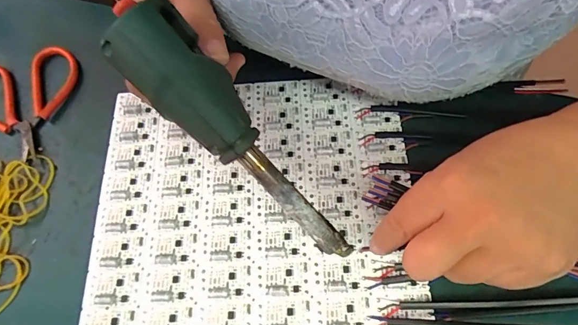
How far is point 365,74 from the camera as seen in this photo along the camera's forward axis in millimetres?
239

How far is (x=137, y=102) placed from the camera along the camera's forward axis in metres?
0.331

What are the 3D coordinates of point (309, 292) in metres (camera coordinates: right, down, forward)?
(0.014, 0.090, 0.256)

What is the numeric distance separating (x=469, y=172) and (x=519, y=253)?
0.045m

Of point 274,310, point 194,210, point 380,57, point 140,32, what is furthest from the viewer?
point 194,210

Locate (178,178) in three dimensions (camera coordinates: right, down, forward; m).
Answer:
(-0.088, 0.013, 0.300)

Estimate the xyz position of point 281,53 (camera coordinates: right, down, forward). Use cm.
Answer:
(-0.5, -7.4, 25.7)

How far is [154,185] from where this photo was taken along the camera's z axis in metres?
0.300

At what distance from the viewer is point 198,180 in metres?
0.298

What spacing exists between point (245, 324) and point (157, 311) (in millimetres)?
62

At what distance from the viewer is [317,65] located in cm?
25.1

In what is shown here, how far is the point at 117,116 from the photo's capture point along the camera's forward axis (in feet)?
1.067

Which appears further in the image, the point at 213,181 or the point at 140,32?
the point at 213,181

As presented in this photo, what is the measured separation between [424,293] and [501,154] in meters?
0.111

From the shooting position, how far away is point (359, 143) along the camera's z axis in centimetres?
30.0

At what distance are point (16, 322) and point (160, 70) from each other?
8.84 inches

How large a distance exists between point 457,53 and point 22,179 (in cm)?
33.2

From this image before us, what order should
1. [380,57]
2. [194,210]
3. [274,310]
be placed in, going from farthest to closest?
[194,210] → [274,310] → [380,57]

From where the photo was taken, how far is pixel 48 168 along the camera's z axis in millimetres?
312

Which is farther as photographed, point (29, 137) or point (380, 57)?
point (29, 137)

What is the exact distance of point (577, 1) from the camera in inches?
7.31

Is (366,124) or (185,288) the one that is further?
(366,124)

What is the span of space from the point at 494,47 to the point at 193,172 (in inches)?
8.86
